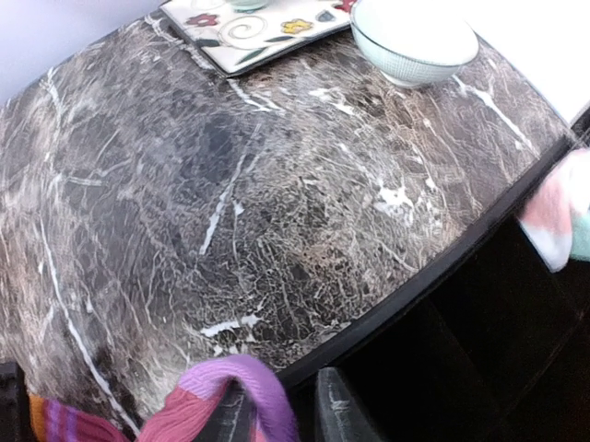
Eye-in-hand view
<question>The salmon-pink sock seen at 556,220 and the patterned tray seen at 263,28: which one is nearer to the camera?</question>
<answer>the salmon-pink sock</answer>
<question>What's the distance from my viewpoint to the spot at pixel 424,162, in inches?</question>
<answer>9.0 inches</answer>
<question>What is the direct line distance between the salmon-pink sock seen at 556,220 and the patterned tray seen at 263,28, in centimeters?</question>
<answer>31.5 centimeters</answer>
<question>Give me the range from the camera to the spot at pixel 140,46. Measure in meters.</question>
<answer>0.318 meters</answer>
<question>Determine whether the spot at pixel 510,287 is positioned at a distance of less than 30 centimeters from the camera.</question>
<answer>yes</answer>
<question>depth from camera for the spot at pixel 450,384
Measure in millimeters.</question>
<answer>136 millimeters</answer>
